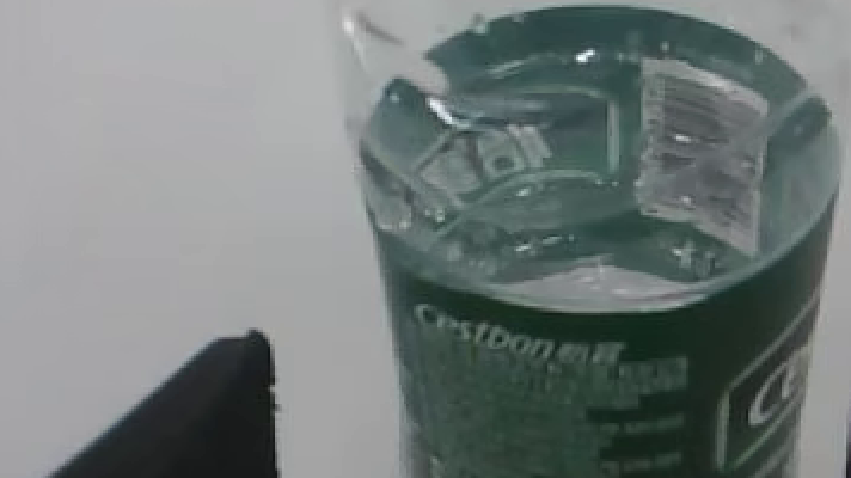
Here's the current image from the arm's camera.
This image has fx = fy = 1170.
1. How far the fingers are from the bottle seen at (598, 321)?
~0.7 centimeters
